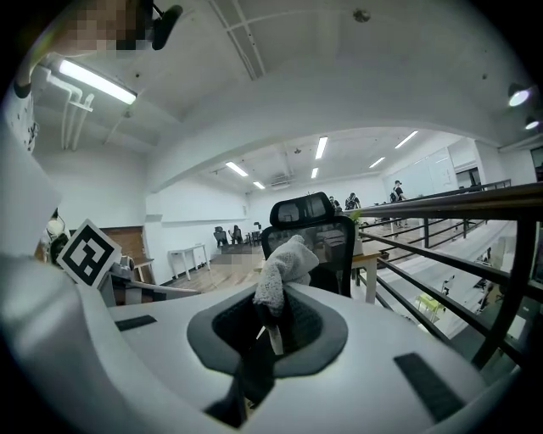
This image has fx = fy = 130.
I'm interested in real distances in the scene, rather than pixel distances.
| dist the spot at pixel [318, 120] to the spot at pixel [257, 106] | 0.9 m. |
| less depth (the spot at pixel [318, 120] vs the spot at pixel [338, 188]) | The spot at pixel [318, 120]. |
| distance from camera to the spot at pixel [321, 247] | 0.6 m. |
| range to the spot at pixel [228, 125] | 1.6 m. |
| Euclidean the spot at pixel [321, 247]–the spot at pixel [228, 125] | 2.0 m. |
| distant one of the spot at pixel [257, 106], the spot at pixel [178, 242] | The spot at pixel [178, 242]. |
